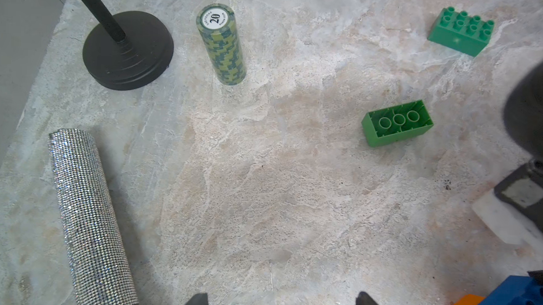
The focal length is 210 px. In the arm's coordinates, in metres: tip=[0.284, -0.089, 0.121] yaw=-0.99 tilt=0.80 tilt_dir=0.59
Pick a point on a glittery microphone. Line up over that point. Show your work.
Glittery microphone: at (88, 211)
Going straight down, the gripper lands at: (282, 277)
Offset right in the picture ≈ -0.175 m
Offset up in the picture ≈ 0.054 m
Picture right, in the arm's axes = (cos(yaw), sin(yaw)) = (cos(-0.99), sin(-0.99)) = (0.549, -0.836)
Picture up, in the arm's axes = (-sin(yaw), cos(yaw)) = (0.836, 0.549)
Move = offset right · picture right + offset up · picture up = -0.175 · (0.549, -0.836) + 0.054 · (0.836, 0.549) = (-0.051, 0.176) m
New position = tip + move = (0.284, -0.089) + (-0.051, 0.176) = (0.233, 0.087) m
Distance to move = √((-0.051)² + 0.176²) = 0.183 m
Lined up before the move (within 0.02 m)? 0.183 ≥ 0.02, so no
